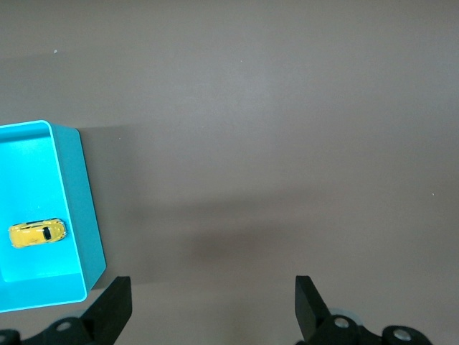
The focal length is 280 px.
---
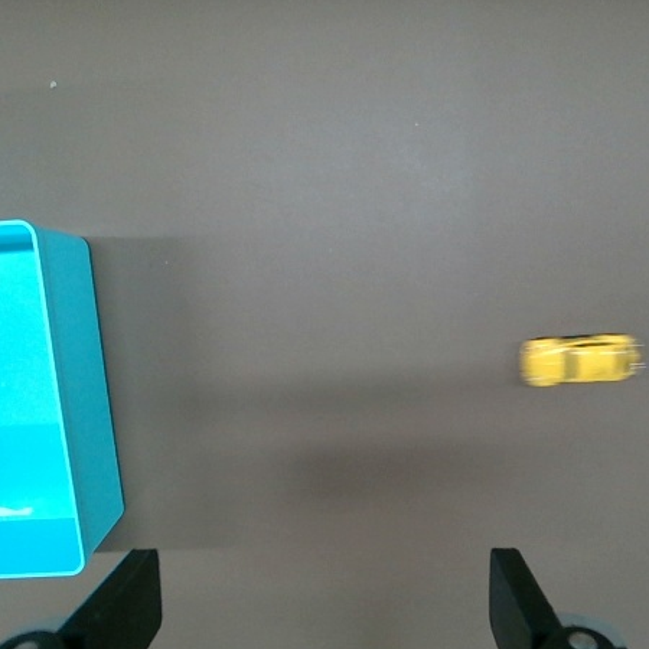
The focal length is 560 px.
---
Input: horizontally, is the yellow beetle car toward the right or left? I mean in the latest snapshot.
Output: Right
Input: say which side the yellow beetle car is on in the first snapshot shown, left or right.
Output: Left
